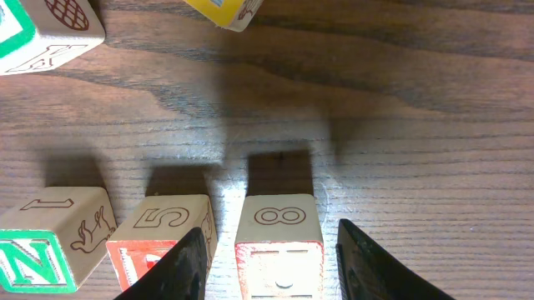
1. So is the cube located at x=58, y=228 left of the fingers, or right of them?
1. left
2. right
1.
